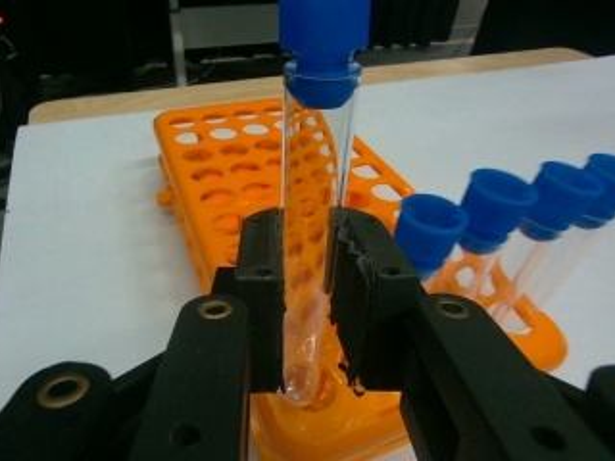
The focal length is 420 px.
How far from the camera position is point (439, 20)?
2.52m

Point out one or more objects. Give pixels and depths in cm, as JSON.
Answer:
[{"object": "blue cap", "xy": [323, 35], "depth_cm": 5.9}]

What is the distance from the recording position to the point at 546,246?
5.22 inches

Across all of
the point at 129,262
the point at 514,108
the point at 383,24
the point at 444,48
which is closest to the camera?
the point at 129,262

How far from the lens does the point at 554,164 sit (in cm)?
12.7

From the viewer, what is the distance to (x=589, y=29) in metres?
1.19

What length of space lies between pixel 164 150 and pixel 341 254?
0.640ft

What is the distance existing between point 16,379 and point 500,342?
0.21m

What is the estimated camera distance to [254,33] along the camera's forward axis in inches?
67.17

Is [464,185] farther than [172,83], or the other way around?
[172,83]

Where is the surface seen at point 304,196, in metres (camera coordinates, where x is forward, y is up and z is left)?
(0.079, 0.006, 0.001)

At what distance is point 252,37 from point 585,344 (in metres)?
1.75

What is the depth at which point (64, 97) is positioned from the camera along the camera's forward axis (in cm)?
166.5

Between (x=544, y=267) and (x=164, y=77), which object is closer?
(x=544, y=267)

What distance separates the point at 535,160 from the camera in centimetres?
38.1

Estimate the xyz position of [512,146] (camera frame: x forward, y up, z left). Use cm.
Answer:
(39.5, 7.6, -18.4)

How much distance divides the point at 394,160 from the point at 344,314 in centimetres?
29.0

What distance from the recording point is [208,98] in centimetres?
45.5
